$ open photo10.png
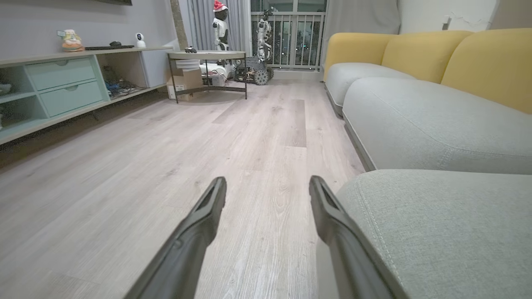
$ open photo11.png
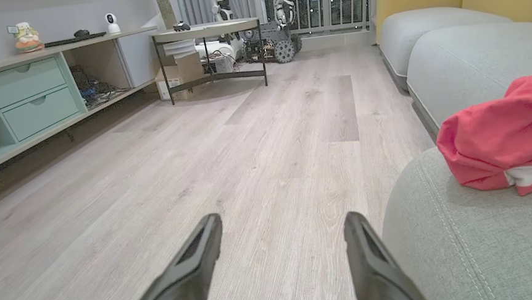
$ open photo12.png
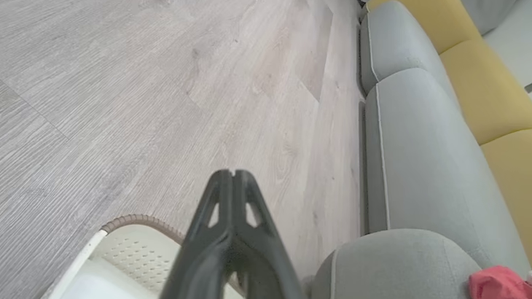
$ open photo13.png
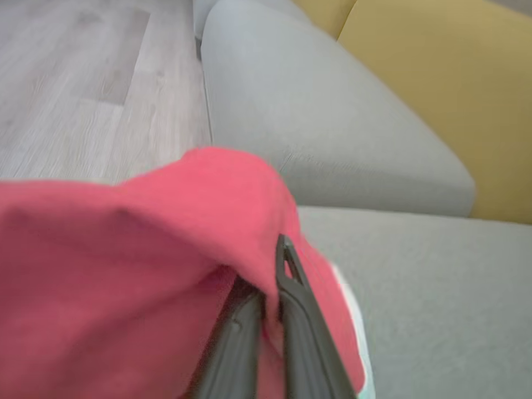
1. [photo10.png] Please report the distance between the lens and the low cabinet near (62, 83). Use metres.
1.24 meters
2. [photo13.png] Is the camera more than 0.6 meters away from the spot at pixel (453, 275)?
no
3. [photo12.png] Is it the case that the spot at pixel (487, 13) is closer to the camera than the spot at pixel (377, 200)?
no
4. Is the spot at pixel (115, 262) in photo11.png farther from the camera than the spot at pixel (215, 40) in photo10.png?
no
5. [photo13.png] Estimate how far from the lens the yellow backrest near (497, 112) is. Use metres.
0.67 meters
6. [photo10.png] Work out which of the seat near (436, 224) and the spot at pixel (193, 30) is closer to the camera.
the seat near (436, 224)
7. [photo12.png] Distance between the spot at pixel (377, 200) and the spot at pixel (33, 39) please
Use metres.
1.10 meters
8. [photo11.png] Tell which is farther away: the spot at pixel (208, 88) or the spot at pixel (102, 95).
the spot at pixel (208, 88)
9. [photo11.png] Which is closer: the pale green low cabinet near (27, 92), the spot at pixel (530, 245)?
the spot at pixel (530, 245)
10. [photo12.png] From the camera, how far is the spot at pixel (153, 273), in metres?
0.47 meters
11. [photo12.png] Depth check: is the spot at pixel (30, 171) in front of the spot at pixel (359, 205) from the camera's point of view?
yes
